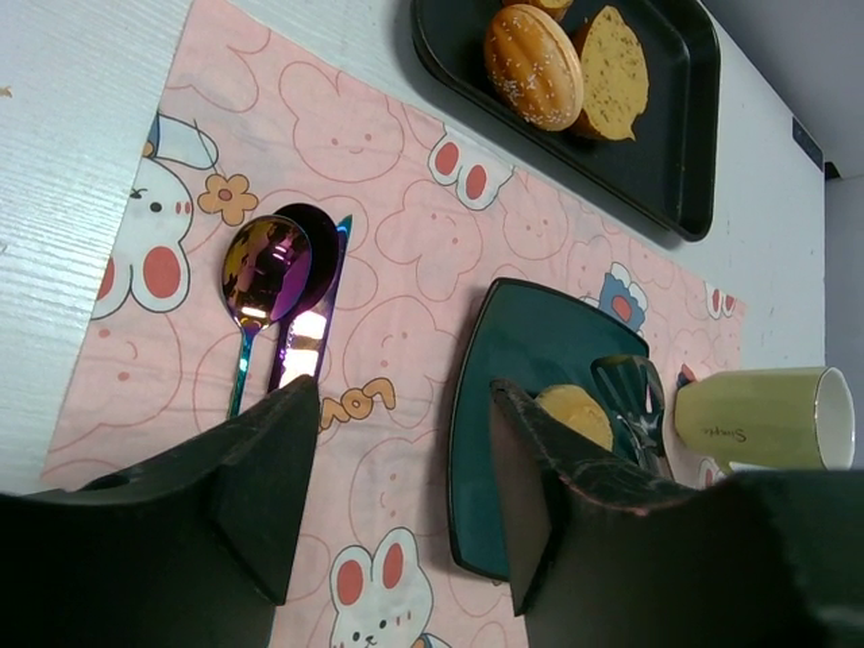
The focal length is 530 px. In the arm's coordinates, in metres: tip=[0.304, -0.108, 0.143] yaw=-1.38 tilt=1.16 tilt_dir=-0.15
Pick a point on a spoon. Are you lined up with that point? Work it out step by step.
Spoon: at (267, 257)
Where the gripper would land if it went straight down: (246, 397)
Error right in the image ≈ -0.005 m (as if seen from straight overhead; perspective puts the point's pixel right of the landing spot)
Error up in the image ≈ 0.061 m
Image right, in the arm's axes = (cos(yaw), sin(yaw)) = (cos(-1.38), sin(-1.38)) = (0.190, -0.982)
Image up, in the arm's axes = (-sin(yaw), cos(yaw)) = (0.982, 0.190)
Move = error right × image right + error up × image up = -0.005 × (0.190, -0.982) + 0.061 × (0.982, 0.190) = (0.059, 0.017) m
Goal = tip + move = (0.304, -0.108) + (0.059, 0.017) = (0.363, -0.091) m
Distance to move = √(0.059² + 0.017²) = 0.061 m
Lined up (within 0.02 m)? 0.061 ≥ 0.02, so no
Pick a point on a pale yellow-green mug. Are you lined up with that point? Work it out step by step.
Pale yellow-green mug: at (758, 417)
Where the gripper would land if it went straight down: (246, 397)
Error right in the image ≈ 0.360 m
Error up in the image ≈ -0.008 m
Image right, in the arm's axes = (cos(yaw), sin(yaw)) = (cos(-1.38), sin(-1.38)) = (0.190, -0.982)
Image up, in the arm's axes = (-sin(yaw), cos(yaw)) = (0.982, 0.190)
Move = error right × image right + error up × image up = 0.360 × (0.190, -0.982) + (-0.008) × (0.982, 0.190) = (0.061, -0.355) m
Goal = tip + move = (0.304, -0.108) + (0.061, -0.355) = (0.365, -0.463) m
Distance to move = √(0.061² + (-0.355)²) = 0.360 m
Lined up (within 0.02 m)? 0.360 ≥ 0.02, so no
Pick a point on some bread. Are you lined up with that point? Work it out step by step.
Bread: at (532, 61)
Where the gripper would land if it went straight down: (246, 397)
Error right in the image ≈ 0.141 m
Error up in the image ≈ 0.205 m
Image right, in the arm's axes = (cos(yaw), sin(yaw)) = (cos(-1.38), sin(-1.38)) = (0.190, -0.982)
Image up, in the arm's axes = (-sin(yaw), cos(yaw)) = (0.982, 0.190)
Move = error right × image right + error up × image up = 0.141 × (0.190, -0.982) + 0.205 × (0.982, 0.190) = (0.228, -0.100) m
Goal = tip + move = (0.304, -0.108) + (0.228, -0.100) = (0.532, -0.208) m
Distance to move = √(0.228² + (-0.100)²) = 0.249 m
Lined up (within 0.02 m)? 0.249 ≥ 0.02, so no
